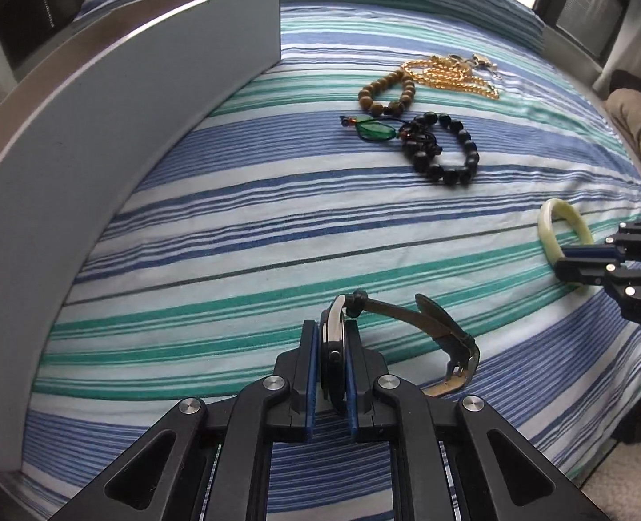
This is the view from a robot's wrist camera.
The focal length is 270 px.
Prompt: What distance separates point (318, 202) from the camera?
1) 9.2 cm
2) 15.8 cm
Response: 2

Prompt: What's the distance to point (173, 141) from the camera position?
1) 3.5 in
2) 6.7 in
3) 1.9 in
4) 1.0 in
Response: 2

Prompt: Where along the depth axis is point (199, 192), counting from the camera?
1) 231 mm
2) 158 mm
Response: 2

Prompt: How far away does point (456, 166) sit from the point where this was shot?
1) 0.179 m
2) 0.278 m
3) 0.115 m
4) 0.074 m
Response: 1

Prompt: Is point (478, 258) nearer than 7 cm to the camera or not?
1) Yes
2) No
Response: 2

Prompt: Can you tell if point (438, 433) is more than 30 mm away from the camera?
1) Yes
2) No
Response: 1

